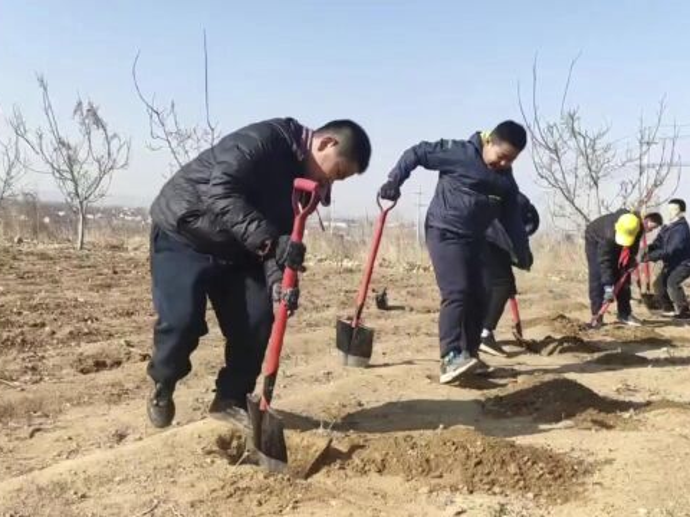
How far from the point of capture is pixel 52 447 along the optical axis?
3773 millimetres

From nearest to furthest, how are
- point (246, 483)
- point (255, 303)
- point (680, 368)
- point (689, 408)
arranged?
point (246, 483), point (255, 303), point (689, 408), point (680, 368)

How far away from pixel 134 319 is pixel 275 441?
4.60 metres

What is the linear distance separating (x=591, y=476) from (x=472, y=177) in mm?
2392

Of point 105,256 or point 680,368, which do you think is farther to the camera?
point 105,256

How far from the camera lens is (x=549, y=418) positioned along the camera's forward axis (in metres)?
4.30

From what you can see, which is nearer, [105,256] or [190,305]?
[190,305]

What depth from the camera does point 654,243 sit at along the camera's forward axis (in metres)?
9.94

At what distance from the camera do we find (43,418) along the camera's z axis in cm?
428

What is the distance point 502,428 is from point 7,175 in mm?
21008

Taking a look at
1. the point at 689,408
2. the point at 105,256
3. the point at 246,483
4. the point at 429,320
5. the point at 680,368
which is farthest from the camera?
the point at 105,256

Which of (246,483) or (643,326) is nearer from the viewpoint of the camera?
(246,483)

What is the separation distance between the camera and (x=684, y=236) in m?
9.53

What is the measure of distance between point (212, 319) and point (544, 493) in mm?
5424

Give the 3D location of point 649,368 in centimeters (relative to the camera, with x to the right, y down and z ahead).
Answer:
(236, 85, 604)

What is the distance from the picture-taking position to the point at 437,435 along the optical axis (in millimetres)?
3575

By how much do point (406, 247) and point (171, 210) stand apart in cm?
1560

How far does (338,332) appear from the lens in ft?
18.4

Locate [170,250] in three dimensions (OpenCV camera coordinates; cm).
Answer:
(-81, -4, 361)

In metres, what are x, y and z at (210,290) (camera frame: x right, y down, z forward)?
(-0.64, 0.16, 3.74)

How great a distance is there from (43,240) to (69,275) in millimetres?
10264

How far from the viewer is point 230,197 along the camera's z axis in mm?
3273

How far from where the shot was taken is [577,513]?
2.95m
